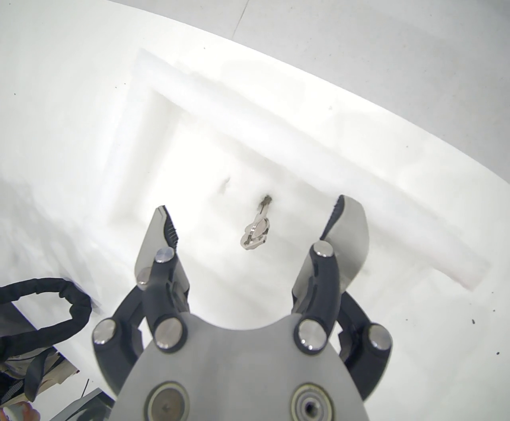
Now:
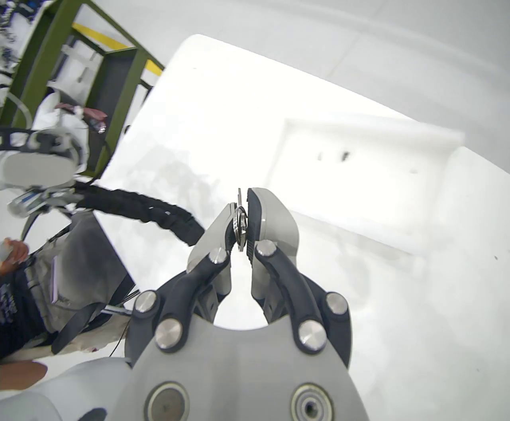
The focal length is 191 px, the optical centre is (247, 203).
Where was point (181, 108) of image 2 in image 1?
[1, 114]
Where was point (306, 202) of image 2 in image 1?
[195, 266]
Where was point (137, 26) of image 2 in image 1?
out of view
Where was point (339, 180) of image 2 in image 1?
[236, 230]
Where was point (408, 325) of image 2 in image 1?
hidden
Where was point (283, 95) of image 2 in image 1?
[118, 63]
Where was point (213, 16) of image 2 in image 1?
out of view
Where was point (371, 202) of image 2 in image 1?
[292, 265]
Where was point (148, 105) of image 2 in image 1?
out of view
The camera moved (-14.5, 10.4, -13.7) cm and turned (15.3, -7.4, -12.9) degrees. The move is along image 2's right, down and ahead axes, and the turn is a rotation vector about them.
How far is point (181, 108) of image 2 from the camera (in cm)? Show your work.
Same point in image 1: (1, 114)
Lens distortion: too large to triangulate
Estimated depth ~ 47.5 cm
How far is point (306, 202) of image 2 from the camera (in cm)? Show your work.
Same point in image 1: (195, 266)
Lens distortion: small
Without the rotation = (195, 266) rotated by (-15.3, 7.4, 12.9) degrees = (196, 313)
Parallax in y = 313 - 202 = 111 px
Pixels from centre = 313 - 203 = 110 px
Depth = (focal length * move down - pixels from centre * move ahead) / parallax = (191 * 10.4 - 110 * (-13.7)) / 111 = (1986.4 - (-1507)) / 111 = 3493.4 / 111 = 31.5 cm
